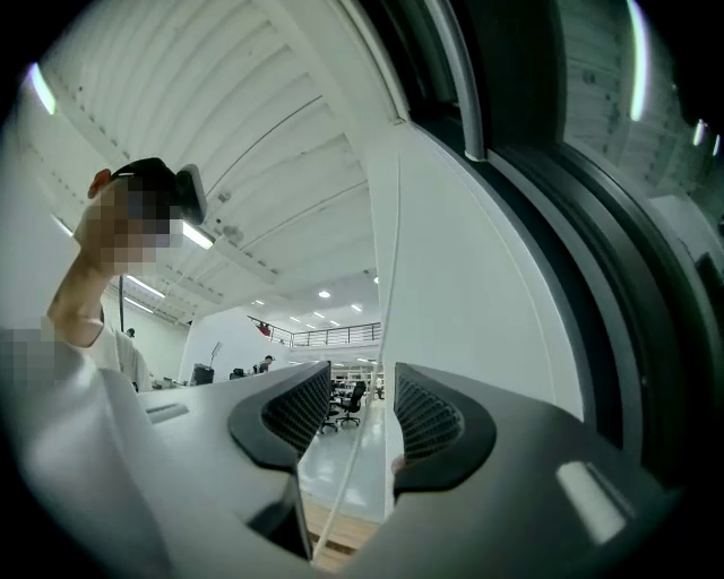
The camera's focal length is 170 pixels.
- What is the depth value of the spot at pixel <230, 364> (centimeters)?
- about 384.4 cm
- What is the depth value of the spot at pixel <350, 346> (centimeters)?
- about 547.4 cm
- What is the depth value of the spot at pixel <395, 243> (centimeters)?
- about 29.9 cm
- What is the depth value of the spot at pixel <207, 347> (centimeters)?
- about 345.9 cm
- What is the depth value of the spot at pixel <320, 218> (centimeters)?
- about 157.2 cm
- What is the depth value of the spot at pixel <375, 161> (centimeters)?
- about 51.1 cm
